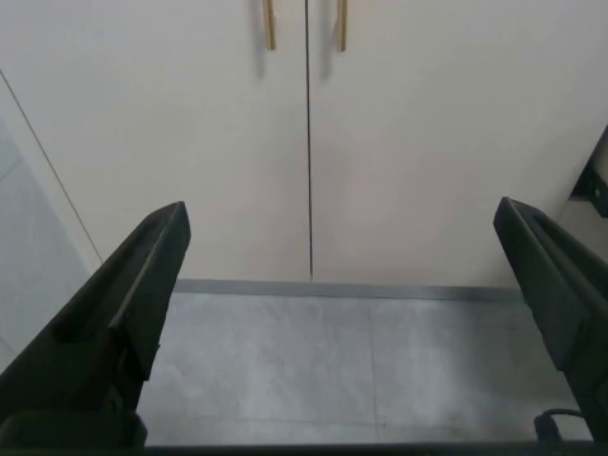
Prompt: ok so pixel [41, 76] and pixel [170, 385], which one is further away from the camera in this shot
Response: pixel [170, 385]

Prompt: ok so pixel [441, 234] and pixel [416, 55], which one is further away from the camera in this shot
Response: pixel [441, 234]

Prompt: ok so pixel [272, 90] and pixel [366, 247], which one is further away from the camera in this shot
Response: pixel [366, 247]

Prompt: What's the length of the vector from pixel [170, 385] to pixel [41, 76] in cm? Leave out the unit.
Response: 52.5

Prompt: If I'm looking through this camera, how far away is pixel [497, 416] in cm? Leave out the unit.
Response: 69.4

